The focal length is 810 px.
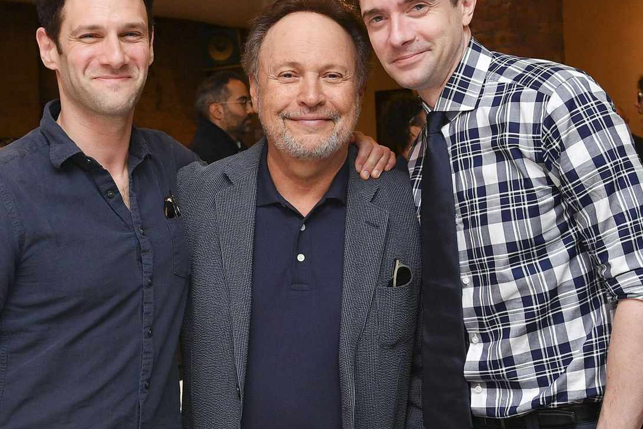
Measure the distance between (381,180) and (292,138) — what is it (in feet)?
0.82

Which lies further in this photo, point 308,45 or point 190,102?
point 190,102

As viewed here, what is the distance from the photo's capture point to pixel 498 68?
1678 mm

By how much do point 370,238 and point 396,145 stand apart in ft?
10.4

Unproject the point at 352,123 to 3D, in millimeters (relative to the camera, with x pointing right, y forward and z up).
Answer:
(75, 1974, 223)

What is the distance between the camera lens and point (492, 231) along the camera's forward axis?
1619 mm

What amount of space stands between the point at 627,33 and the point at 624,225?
6.97 meters

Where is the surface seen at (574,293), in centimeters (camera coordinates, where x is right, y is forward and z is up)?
(50, 161, -15)

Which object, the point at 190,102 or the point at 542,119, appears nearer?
the point at 542,119

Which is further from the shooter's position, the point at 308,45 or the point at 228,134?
the point at 228,134

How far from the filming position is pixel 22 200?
1.56 m

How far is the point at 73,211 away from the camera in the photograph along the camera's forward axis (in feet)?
5.33

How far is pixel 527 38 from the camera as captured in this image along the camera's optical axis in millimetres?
5816

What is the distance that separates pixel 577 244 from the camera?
1.60 metres

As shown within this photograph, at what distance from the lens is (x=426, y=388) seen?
69.1 inches

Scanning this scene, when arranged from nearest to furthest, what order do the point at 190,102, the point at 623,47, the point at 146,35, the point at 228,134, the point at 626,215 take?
the point at 626,215 < the point at 146,35 < the point at 228,134 < the point at 623,47 < the point at 190,102

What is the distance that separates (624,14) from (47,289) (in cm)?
744

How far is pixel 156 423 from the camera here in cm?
174

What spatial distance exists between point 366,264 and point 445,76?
18.2 inches

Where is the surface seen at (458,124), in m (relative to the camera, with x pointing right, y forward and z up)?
(0.28, 1.67, 0.19)

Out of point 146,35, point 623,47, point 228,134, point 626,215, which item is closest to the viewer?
point 626,215

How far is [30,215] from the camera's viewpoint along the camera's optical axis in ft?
5.12

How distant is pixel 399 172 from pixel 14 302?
0.96 meters
